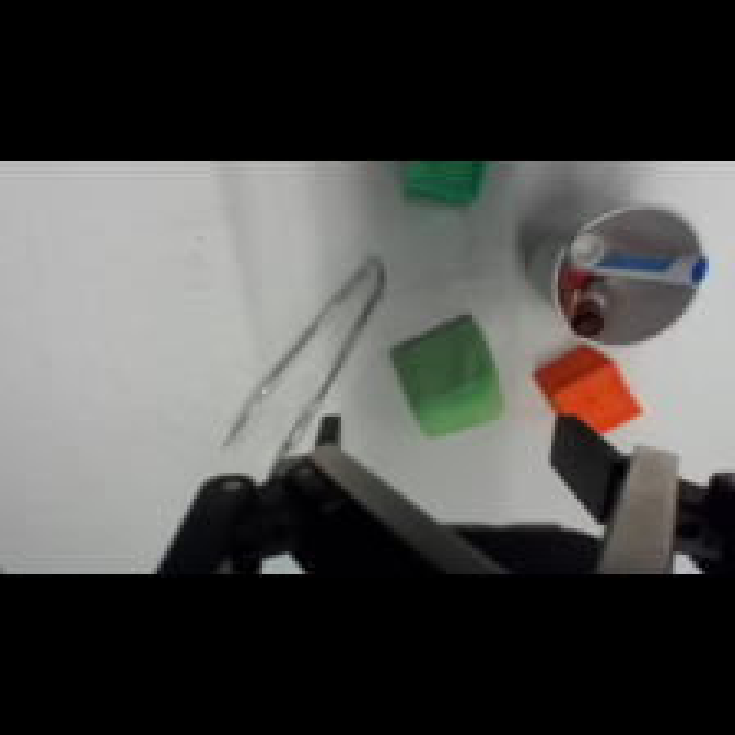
**Question:** A pointer held at the white cup should indicate the green block at pixel (447,375). Which way in the image does it aim horizontally, right or left?
**Answer:** left

**Question:** If the items were listed from top to bottom as they appear in the image, would the orange block at pixel (585,388) come before the white cup?
**Answer:** no

**Question:** If a scanner read the photo column by column starting from the left, which would it reach first: the white cup or the green block at pixel (447,375)?
**Answer:** the green block

**Question:** Scanning the photo bottom row first and moving up, which gets encountered later, the orange block at pixel (585,388) or the white cup?
**Answer:** the white cup

